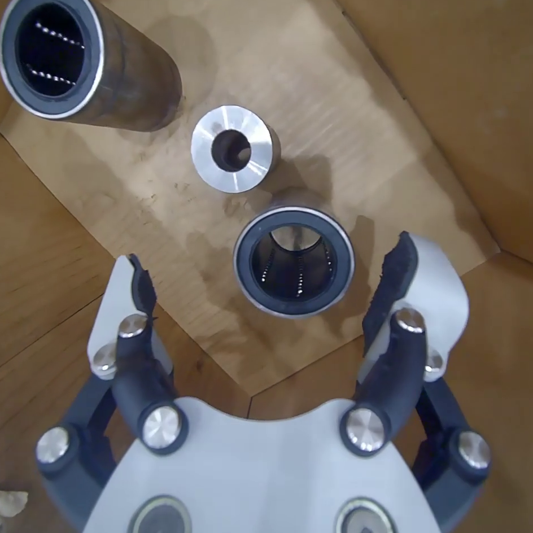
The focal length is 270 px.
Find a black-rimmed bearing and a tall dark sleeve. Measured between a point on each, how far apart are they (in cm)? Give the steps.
Black-rimmed bearing: pixel (295, 262), depth ≈ 16.1 cm
Tall dark sleeve: pixel (94, 73), depth ≈ 9.6 cm
Difference in the image plane ≈ 10.9 cm
Depth difference = 16.1 − 9.6 = 6.5 cm
Total distance = √(difference in the image plane² + depth difference²) = √(10.9² + 6.5²) = 12.7 cm
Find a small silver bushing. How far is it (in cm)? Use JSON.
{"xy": [234, 151], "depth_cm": 14.3}
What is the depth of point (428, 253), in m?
0.084
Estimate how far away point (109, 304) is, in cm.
9.0
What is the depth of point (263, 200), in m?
0.173
